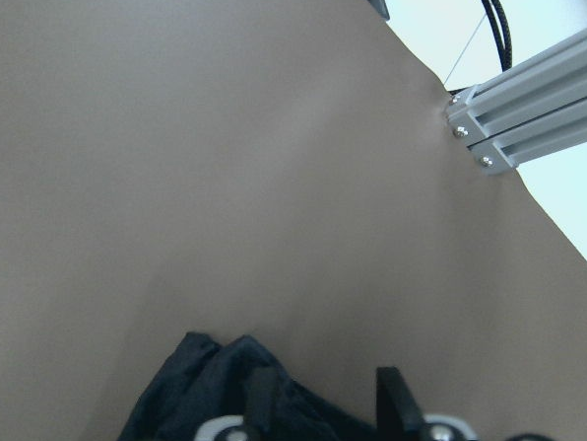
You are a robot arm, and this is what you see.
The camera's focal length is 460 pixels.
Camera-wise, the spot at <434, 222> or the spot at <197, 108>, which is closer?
The spot at <197, 108>

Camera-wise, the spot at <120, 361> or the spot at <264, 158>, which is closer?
The spot at <120, 361>

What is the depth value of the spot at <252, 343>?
221 mm

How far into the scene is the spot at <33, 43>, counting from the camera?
220 mm

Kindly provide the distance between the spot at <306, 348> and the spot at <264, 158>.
110 mm

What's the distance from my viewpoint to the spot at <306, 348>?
252 mm

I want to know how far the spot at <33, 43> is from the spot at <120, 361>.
157 mm

